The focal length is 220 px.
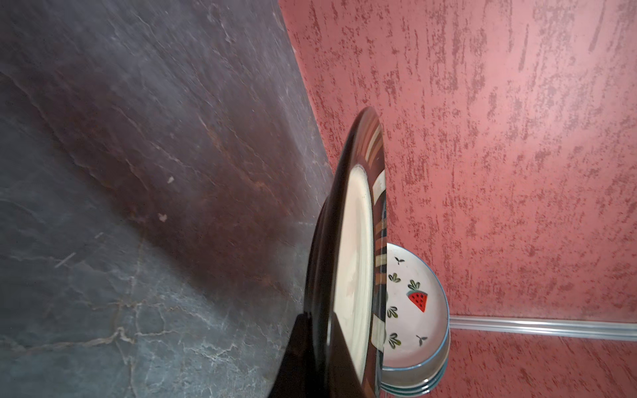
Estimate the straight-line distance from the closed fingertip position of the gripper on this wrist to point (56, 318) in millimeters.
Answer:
136

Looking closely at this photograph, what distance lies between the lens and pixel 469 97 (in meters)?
0.432

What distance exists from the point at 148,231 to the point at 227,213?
77mm

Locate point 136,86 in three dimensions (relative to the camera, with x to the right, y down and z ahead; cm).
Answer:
(-13.1, -7.7, 16.4)

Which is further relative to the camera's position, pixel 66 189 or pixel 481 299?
pixel 481 299

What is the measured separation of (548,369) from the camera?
2.263 ft

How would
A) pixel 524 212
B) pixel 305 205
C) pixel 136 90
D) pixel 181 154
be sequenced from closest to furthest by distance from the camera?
1. pixel 136 90
2. pixel 181 154
3. pixel 305 205
4. pixel 524 212

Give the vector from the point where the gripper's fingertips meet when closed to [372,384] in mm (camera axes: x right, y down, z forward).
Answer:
(50, 102, 101)

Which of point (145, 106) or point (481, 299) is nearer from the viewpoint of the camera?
point (145, 106)

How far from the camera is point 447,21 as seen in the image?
381 mm

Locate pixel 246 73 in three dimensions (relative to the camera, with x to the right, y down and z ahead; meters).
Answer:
(-0.089, -0.149, 0.288)

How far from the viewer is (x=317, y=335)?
0.070 m

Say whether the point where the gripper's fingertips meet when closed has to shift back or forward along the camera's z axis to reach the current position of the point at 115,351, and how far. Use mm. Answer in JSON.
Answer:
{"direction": "forward", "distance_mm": 42}

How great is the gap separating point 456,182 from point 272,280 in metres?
0.485

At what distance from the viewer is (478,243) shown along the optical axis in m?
0.627

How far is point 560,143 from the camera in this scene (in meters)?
0.437

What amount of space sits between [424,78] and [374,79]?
0.096 metres

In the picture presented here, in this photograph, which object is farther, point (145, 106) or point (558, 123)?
point (558, 123)

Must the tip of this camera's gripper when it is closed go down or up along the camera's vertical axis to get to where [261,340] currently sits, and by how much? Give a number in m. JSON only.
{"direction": "down", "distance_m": 0.102}

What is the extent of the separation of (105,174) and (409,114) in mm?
499

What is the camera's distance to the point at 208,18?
0.771ft

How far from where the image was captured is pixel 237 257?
238mm

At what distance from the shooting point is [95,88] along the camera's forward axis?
14.2 cm

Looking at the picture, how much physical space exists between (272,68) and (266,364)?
38.5 cm

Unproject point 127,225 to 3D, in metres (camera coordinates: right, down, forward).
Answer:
(-0.126, 0.017, 0.150)

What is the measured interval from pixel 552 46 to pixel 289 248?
524 millimetres

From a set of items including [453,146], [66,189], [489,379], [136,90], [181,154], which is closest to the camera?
[66,189]
